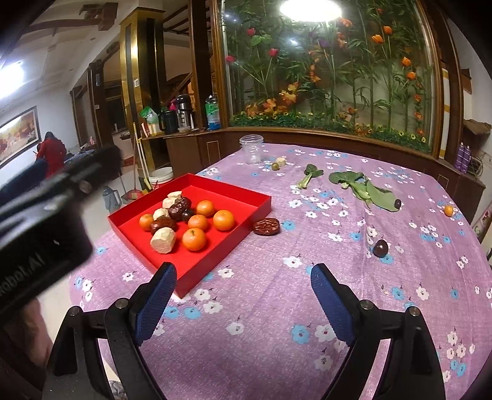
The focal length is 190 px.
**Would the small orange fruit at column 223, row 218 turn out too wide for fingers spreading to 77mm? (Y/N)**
N

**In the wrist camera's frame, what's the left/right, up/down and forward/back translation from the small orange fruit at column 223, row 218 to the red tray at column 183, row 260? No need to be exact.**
left: 56mm; down: 62mm; back: 42mm

